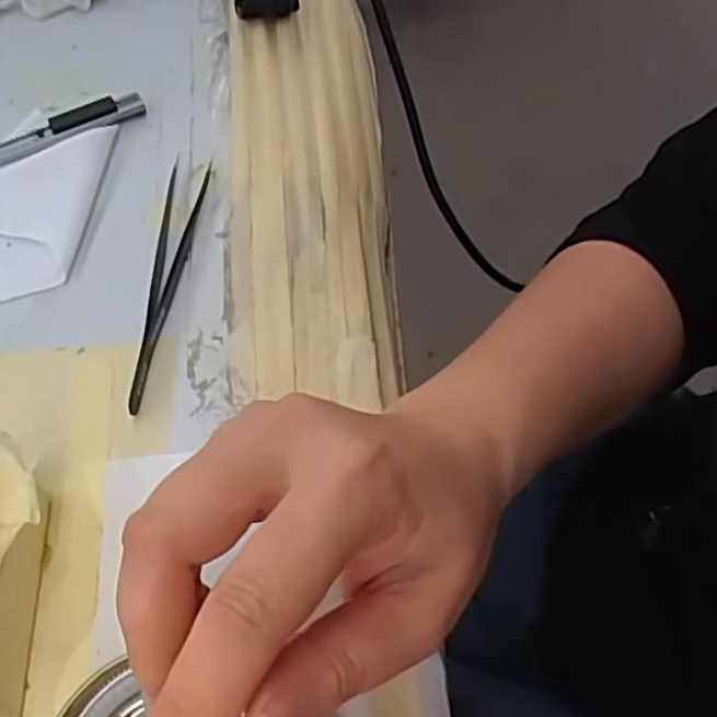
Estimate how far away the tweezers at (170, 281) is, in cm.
31.0
